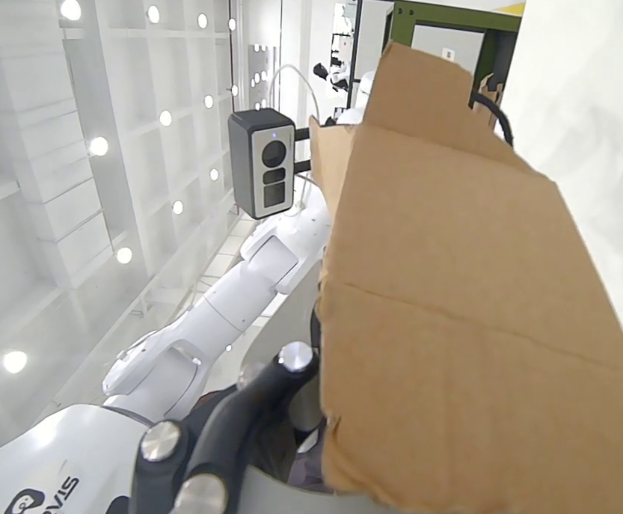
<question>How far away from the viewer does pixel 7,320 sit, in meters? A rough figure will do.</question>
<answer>4.0</answer>
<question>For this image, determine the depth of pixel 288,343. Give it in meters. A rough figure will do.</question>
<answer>0.1</answer>
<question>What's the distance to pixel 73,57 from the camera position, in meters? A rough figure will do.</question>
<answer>4.4</answer>
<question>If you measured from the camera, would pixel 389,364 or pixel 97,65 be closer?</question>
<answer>pixel 389,364</answer>
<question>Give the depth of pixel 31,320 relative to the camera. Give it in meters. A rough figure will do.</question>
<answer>4.1</answer>
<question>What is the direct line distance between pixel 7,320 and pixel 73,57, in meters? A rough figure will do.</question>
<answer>3.1</answer>
